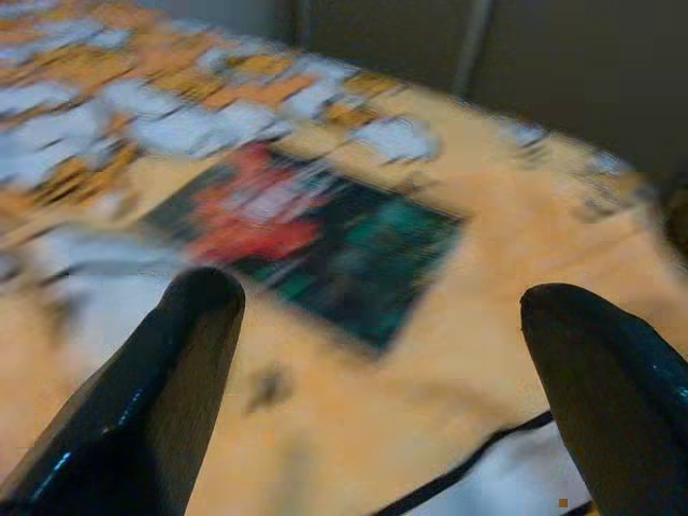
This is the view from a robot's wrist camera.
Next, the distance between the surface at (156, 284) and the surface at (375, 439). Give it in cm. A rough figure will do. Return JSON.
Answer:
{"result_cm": 16}
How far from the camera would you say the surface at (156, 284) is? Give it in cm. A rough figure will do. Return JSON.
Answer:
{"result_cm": 27}
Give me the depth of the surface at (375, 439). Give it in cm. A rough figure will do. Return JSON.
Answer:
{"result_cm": 23}
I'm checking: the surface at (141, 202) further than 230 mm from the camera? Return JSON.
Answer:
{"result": true}
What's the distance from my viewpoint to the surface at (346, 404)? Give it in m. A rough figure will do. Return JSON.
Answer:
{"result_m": 0.24}
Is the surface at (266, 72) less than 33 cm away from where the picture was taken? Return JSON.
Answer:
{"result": false}
